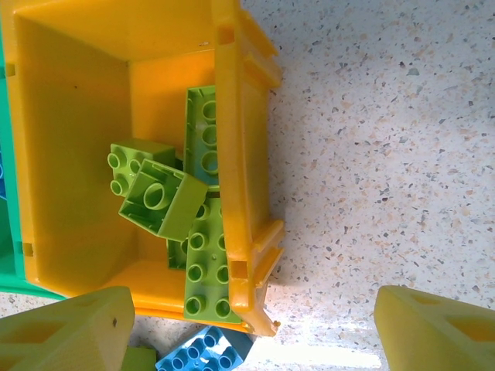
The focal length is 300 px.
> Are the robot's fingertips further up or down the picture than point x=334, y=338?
Up.
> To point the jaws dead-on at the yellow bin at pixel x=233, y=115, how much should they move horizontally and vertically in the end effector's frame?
7 millimetres left; 46 millimetres up.
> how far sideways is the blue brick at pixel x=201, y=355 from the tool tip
33 millimetres left.
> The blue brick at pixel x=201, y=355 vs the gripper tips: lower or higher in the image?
Lower.
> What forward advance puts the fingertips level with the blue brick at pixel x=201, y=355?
61 millimetres.
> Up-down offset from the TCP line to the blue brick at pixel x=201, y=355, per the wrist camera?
115 millimetres down.
